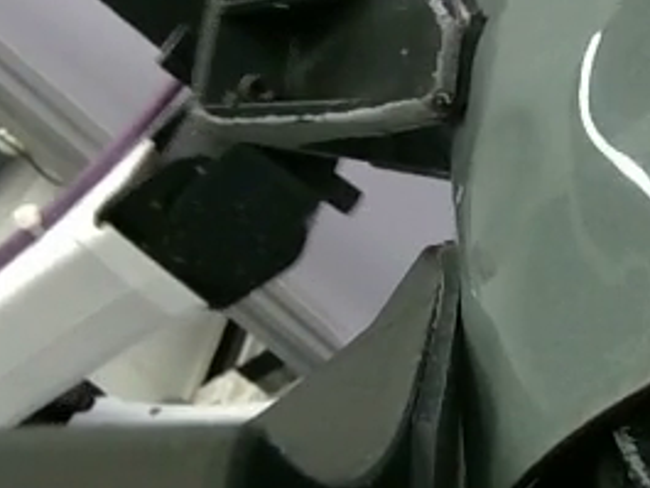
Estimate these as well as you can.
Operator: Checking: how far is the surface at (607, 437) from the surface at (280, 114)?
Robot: 10.8 cm
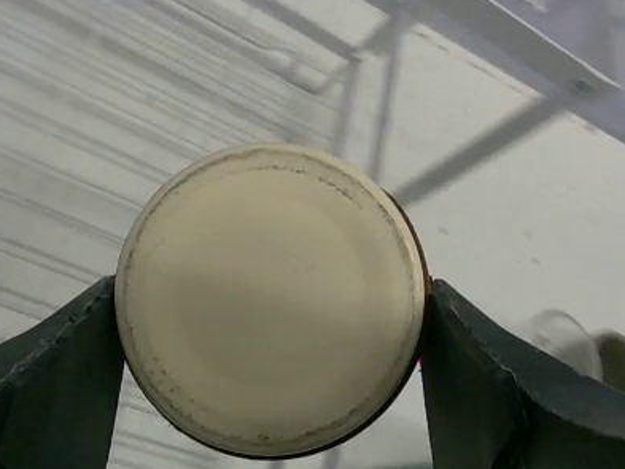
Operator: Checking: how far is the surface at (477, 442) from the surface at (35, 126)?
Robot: 36.0 cm
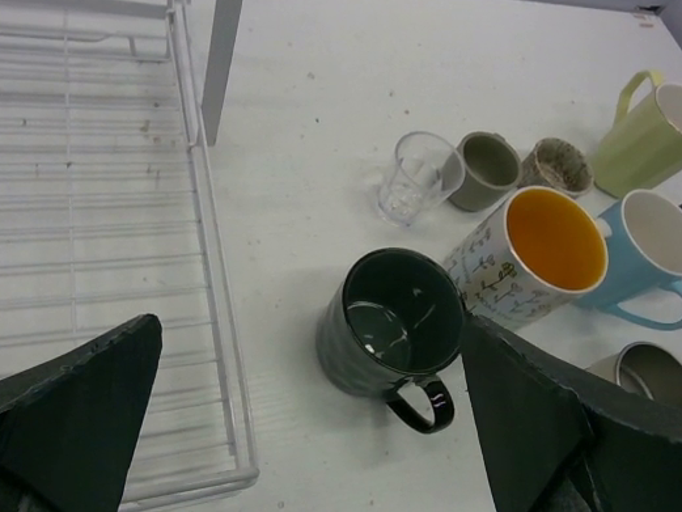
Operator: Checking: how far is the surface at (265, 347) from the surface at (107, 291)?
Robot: 12.4 cm
